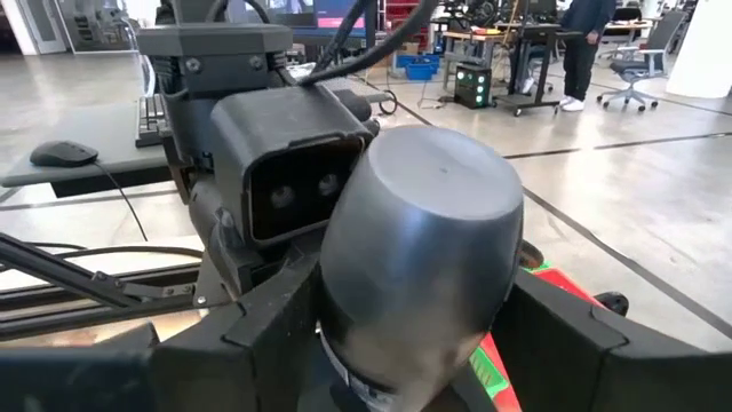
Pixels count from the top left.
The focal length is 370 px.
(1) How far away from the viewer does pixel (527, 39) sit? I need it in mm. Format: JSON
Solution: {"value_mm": 4376}
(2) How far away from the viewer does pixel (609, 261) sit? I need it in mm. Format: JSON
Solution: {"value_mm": 2011}
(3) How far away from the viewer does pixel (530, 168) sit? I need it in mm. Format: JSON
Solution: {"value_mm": 3147}
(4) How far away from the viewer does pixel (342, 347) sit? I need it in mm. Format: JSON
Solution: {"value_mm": 94}
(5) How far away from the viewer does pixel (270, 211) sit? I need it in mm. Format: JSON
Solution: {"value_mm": 132}
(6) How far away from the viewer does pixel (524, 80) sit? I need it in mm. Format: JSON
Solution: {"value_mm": 4846}
